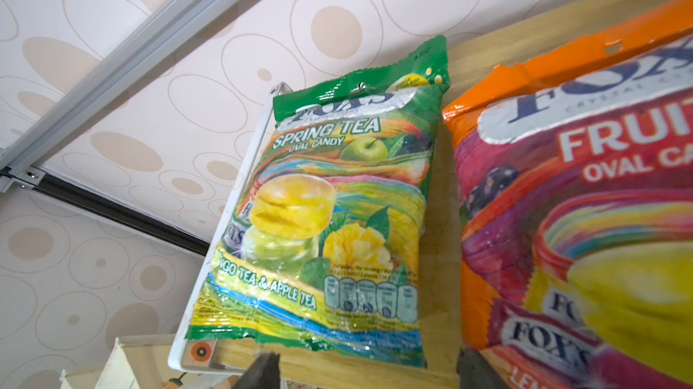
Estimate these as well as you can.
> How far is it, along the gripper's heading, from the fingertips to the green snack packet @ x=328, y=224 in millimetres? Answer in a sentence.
The green snack packet @ x=328, y=224 is 47 mm ahead.
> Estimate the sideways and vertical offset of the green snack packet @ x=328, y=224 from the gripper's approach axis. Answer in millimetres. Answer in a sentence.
The gripper should go 16 mm to the left and 24 mm up.
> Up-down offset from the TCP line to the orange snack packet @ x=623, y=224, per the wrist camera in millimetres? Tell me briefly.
49 mm up in the wrist view.
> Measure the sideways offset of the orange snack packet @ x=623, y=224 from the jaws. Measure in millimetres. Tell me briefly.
68 mm to the right, roughly.
